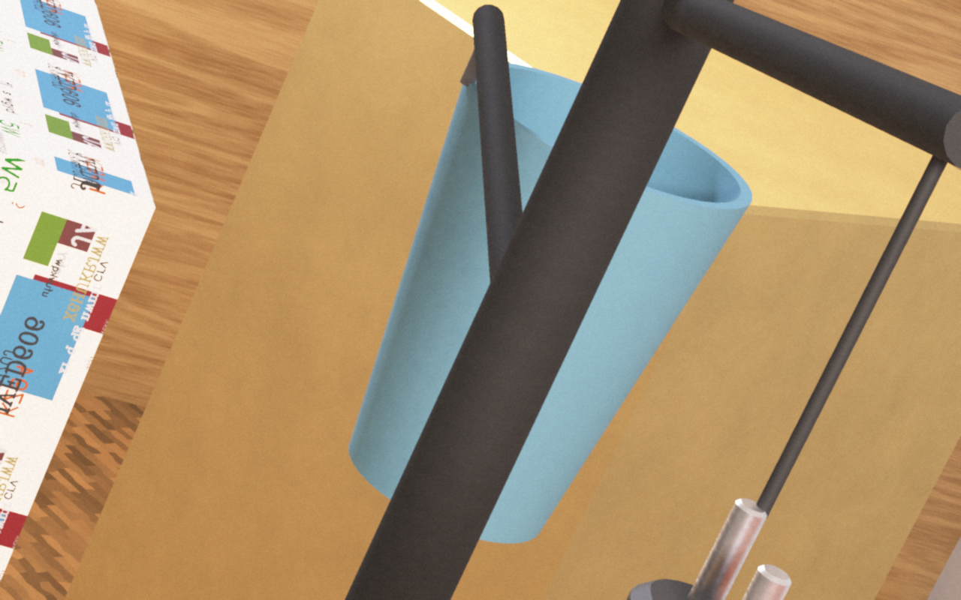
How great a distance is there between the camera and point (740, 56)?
0.438 metres

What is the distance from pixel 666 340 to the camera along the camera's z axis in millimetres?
1641

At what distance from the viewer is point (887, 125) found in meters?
0.363

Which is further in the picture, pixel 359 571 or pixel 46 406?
pixel 46 406

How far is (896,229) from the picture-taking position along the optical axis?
0.351m

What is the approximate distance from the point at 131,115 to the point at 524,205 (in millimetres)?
2929

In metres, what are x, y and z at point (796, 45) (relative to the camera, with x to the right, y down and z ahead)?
(0.045, -0.036, 0.409)

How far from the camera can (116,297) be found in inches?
23.81

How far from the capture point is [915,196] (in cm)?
35.0

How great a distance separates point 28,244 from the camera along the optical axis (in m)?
0.596

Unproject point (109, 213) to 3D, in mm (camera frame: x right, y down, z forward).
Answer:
(-77, -18, 597)

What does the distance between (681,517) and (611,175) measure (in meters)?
1.269

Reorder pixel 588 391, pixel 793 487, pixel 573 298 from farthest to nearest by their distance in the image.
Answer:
1. pixel 793 487
2. pixel 588 391
3. pixel 573 298

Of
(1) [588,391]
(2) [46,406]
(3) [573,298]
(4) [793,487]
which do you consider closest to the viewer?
(3) [573,298]

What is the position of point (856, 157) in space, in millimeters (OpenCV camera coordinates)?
(243, -92, 1860)

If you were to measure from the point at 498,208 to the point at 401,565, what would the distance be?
7.8 centimetres

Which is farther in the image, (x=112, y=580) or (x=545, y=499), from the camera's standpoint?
(x=112, y=580)

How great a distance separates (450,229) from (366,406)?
0.054 metres

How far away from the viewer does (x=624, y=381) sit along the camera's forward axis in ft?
2.180

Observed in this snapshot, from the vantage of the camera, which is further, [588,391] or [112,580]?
[112,580]

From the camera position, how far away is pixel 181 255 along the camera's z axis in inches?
142.78

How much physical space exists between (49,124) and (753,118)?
1.254m

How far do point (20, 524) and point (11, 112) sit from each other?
0.089 m
